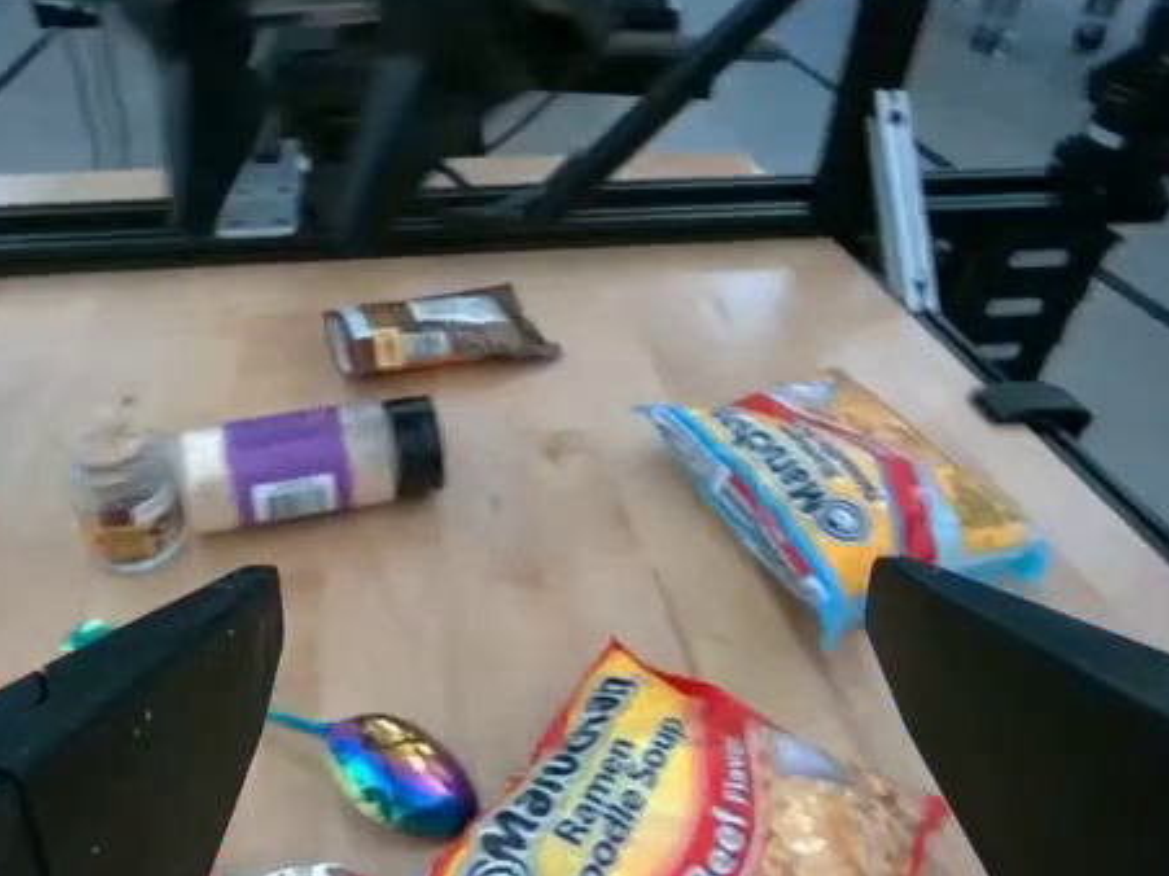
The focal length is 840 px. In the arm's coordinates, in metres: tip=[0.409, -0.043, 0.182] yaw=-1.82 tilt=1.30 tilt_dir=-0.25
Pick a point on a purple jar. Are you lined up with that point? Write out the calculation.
Purple jar: at (299, 460)
Spot straight below the gripper: below the image
Offset right in the image ≈ -0.091 m
Offset up in the image ≈ 0.206 m
Image right, in the arm's axes = (cos(yaw), sin(yaw)) = (cos(-1.82), sin(-1.82)) = (-0.247, -0.969)
Image up, in the arm's axes = (-sin(yaw), cos(yaw)) = (0.969, -0.247)
Move = offset right × image right + offset up × image up = -0.091 × (-0.247, -0.969) + 0.206 × (0.969, -0.247) = (0.222, 0.037) m
New position = tip + move = (0.409, -0.043) + (0.222, 0.037) = (0.631, -0.006) m
Distance to move = √(0.222² + 0.037²) = 0.225 m
Lined up (within 0.02 m)? 0.225 ≥ 0.02, so no
